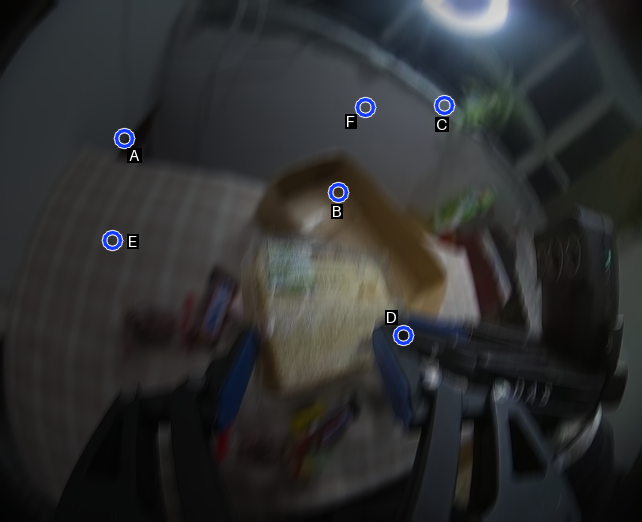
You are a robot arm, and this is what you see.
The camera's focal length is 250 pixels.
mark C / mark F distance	23.7cm
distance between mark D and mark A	61.4cm
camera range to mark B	38.7cm
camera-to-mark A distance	36.1cm
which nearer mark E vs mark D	mark D
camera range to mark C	52.4cm
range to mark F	56.5cm
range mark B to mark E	33.1cm
